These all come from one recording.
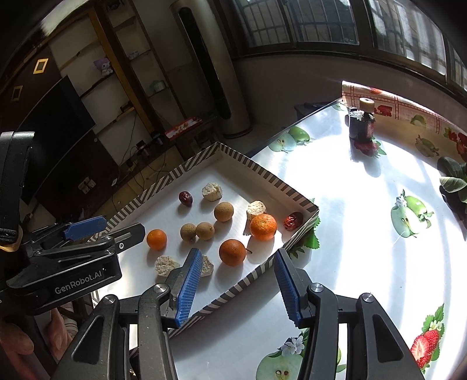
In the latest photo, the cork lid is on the right.
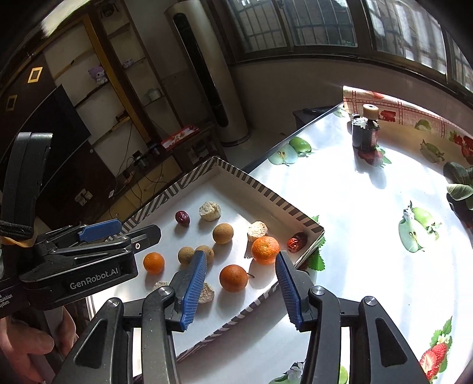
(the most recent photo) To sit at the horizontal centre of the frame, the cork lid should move left.
